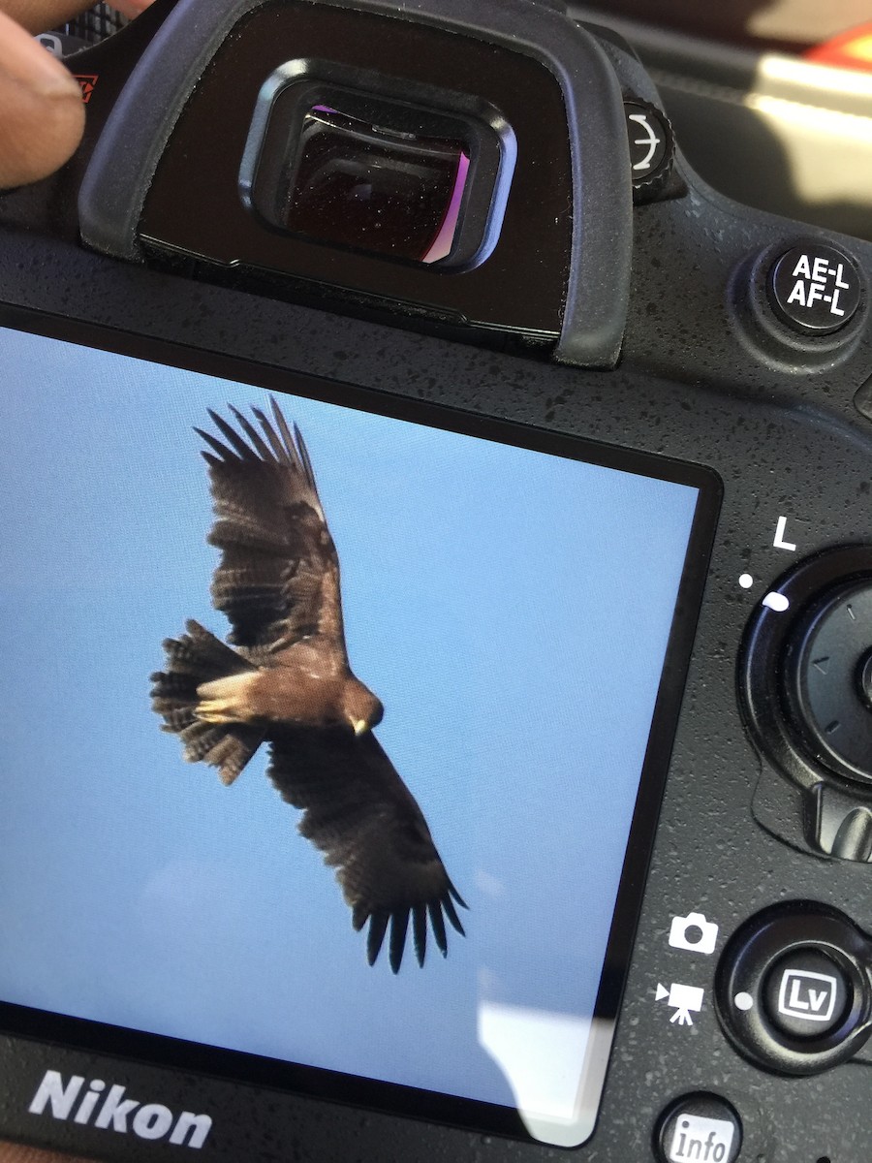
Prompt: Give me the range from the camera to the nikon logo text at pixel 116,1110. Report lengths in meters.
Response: 0.120 meters

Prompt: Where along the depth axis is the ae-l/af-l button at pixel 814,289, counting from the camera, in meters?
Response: 0.124 meters

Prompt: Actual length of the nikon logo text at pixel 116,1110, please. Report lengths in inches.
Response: 0.5 inches

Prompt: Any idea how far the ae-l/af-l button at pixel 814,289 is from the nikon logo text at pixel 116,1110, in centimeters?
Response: 7.9 centimeters

